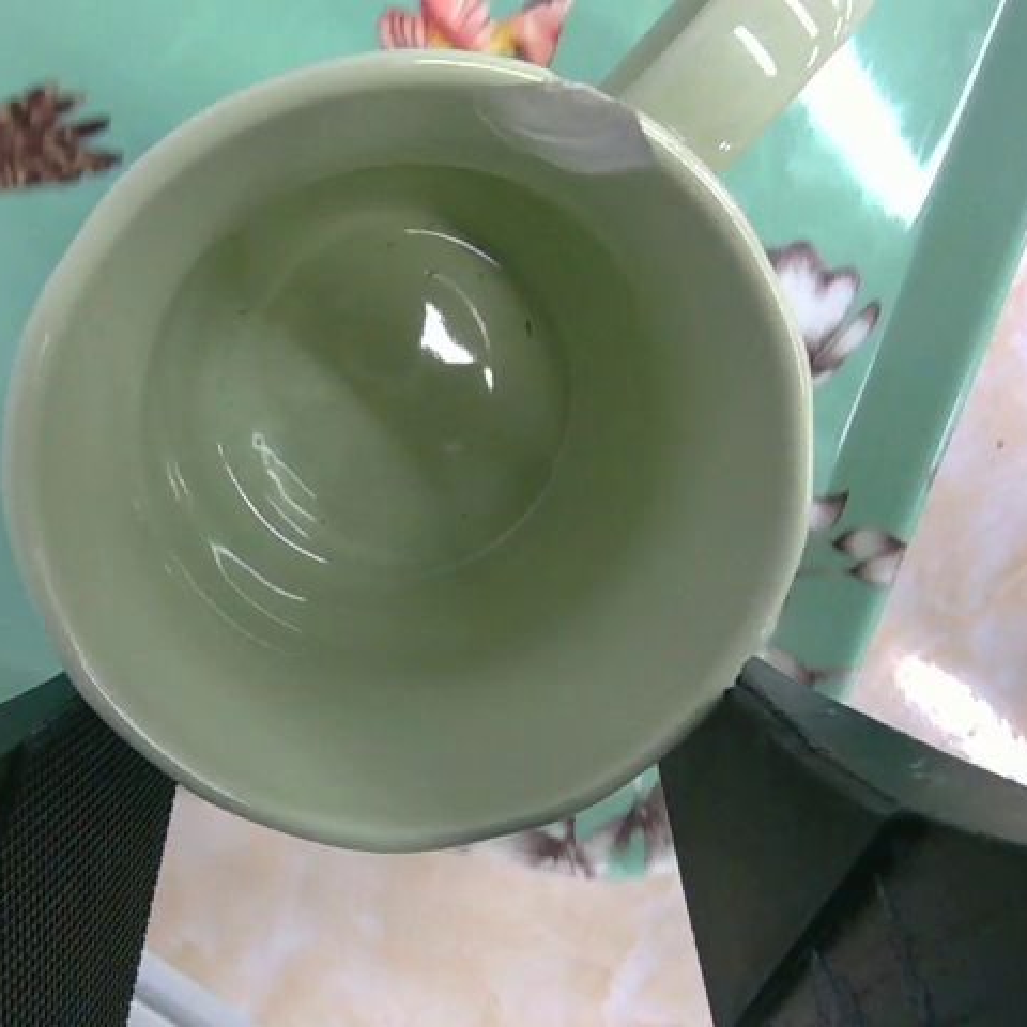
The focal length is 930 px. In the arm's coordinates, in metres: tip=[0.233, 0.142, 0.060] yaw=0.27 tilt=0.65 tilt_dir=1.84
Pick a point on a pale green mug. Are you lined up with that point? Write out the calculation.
Pale green mug: pixel (407, 448)
Going straight down, the gripper lands at: (419, 633)
Offset right in the picture ≈ -0.002 m
Offset up in the picture ≈ 0.032 m
Picture right, in the arm's axes = (cos(yaw), sin(yaw)) = (cos(0.27), sin(0.27)) = (0.964, 0.267)
Picture up, in the arm's axes = (-sin(yaw), cos(yaw)) = (-0.267, 0.964)
Move = offset right · picture right + offset up · picture up = -0.002 · (0.964, 0.267) + 0.032 · (-0.267, 0.964) = (-0.010, 0.030) m
Goal = tip + move = (0.233, 0.142) + (-0.010, 0.030) = (0.223, 0.172) m
Length of the move = √((-0.010)² + 0.030²) = 0.032 m
Lined up (within 0.02 m)? 0.032 ≥ 0.02, so no
